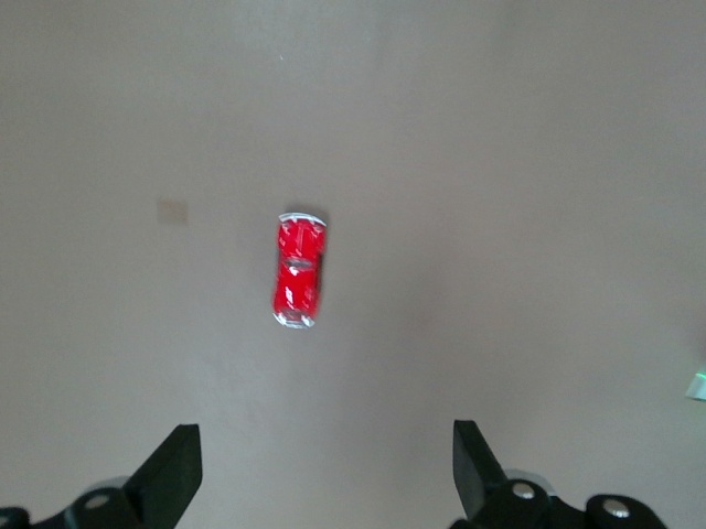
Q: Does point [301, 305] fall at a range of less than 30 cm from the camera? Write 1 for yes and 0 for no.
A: 0
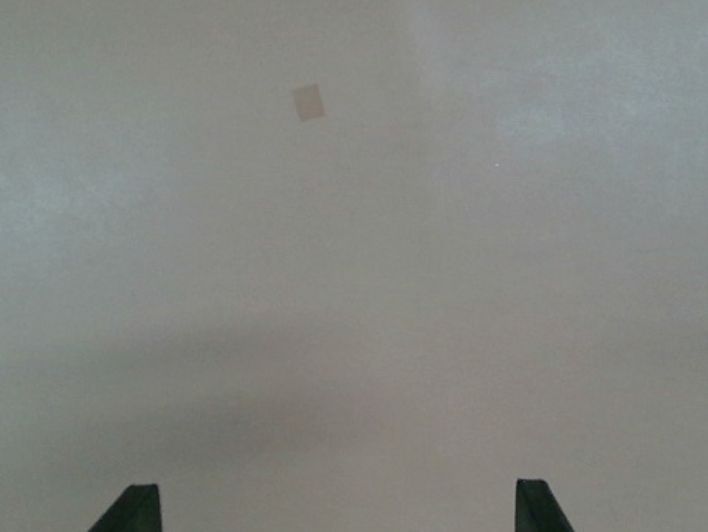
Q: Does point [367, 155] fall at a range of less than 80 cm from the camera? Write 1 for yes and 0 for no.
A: 1
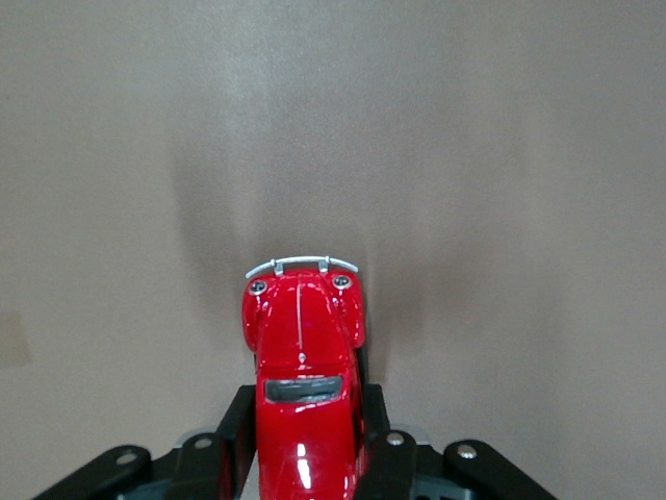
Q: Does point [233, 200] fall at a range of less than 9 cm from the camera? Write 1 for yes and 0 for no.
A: 0
